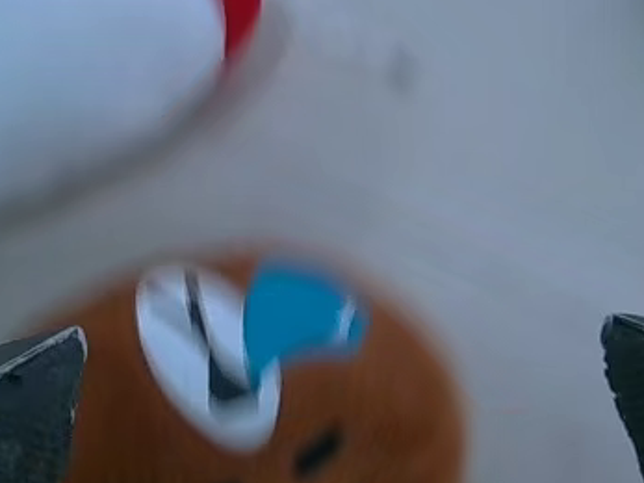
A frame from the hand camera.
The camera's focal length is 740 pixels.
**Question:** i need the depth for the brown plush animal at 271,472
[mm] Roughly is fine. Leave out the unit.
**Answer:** 117

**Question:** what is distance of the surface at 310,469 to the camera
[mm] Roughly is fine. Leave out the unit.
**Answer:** 121

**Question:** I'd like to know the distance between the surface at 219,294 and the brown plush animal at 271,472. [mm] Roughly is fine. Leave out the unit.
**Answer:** 33

